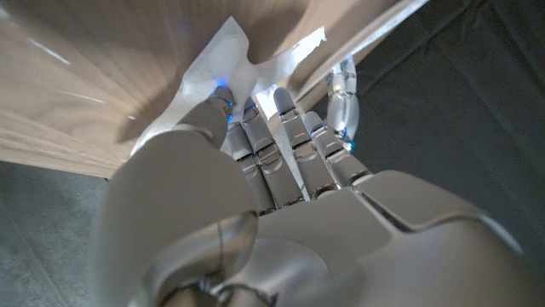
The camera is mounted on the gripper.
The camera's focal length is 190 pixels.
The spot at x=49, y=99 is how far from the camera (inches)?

I'd say 3.7in.

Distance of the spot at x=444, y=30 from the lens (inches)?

The spot at x=444, y=30 sits about 18.4in away.

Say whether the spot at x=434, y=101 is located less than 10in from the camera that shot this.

Nope

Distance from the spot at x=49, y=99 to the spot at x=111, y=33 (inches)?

1.8in

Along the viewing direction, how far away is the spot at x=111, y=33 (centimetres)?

Its depth is about 8.6cm.

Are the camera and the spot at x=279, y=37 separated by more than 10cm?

Yep

